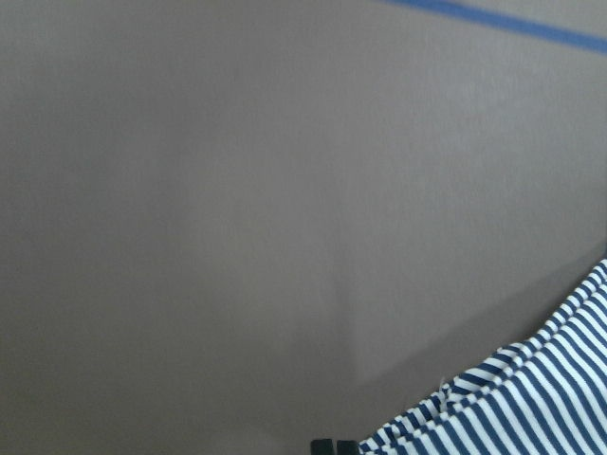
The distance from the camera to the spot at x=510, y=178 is 21.8 centimetres.
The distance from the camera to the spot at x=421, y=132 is 22.2 centimetres.
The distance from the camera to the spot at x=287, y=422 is 18.5 centimetres.
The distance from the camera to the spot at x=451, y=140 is 22.2 centimetres.
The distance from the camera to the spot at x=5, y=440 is 17.7 centimetres.
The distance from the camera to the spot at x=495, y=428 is 18.1 centimetres.
